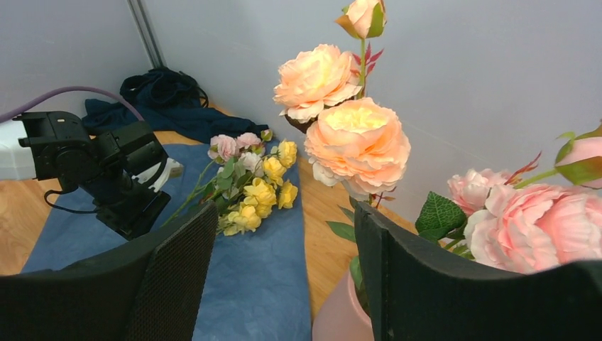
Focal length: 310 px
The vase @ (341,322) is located 239 millimeters from the end effector's fingertips.
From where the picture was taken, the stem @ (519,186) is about 187 millimeters away.
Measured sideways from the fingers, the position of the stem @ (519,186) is 143 millimeters to the right.
